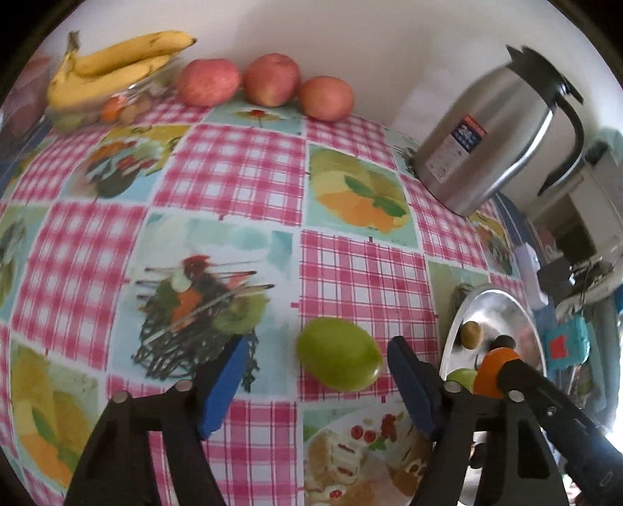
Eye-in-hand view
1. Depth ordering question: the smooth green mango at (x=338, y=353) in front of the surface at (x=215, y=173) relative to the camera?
yes
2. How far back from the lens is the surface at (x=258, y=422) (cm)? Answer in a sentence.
From the viewpoint of this photo, the surface at (x=258, y=422) is 11.9 cm away.
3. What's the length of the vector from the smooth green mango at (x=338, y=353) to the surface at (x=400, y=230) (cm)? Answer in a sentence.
The distance from the smooth green mango at (x=338, y=353) to the surface at (x=400, y=230) is 15.1 cm.
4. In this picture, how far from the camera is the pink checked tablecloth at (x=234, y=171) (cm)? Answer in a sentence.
Relative to the camera, the pink checked tablecloth at (x=234, y=171) sits at a depth of 18.7 cm.
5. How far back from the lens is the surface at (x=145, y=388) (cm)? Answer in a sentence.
Seen from the camera, the surface at (x=145, y=388) lies at a depth of 10.3 cm.
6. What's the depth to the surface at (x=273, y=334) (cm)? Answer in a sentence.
The depth at the surface at (x=273, y=334) is 14.5 cm.
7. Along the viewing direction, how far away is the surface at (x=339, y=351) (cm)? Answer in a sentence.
The camera is separated from the surface at (x=339, y=351) by 11.9 cm.
